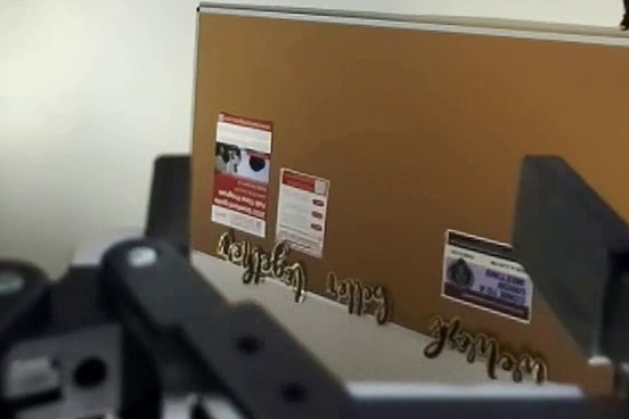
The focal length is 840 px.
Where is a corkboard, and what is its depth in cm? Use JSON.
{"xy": [407, 108], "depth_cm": 267.3}
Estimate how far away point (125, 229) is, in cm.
374.1
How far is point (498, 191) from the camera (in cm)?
246.3
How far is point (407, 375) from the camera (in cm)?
273.8
